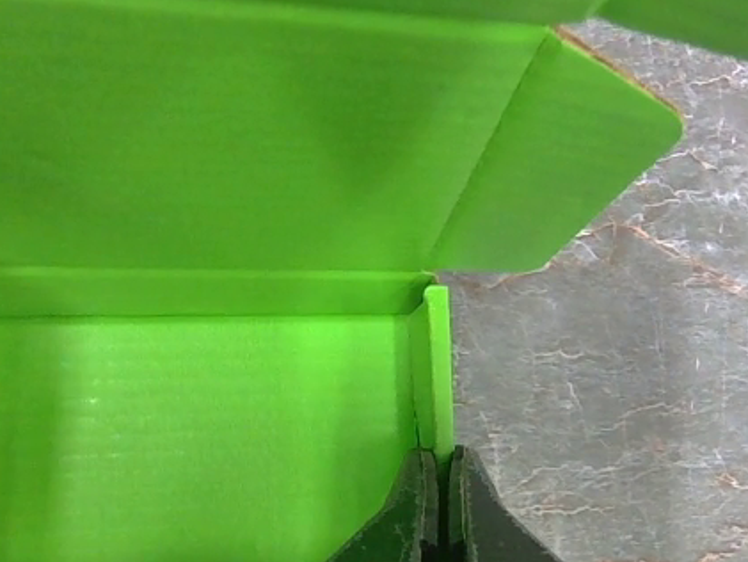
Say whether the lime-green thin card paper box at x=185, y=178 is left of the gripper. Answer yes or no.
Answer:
yes
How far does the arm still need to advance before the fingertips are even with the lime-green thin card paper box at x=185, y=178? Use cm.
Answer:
0.7
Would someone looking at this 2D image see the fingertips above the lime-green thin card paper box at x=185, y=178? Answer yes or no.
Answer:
no
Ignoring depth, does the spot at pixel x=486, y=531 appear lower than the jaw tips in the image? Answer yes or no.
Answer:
yes
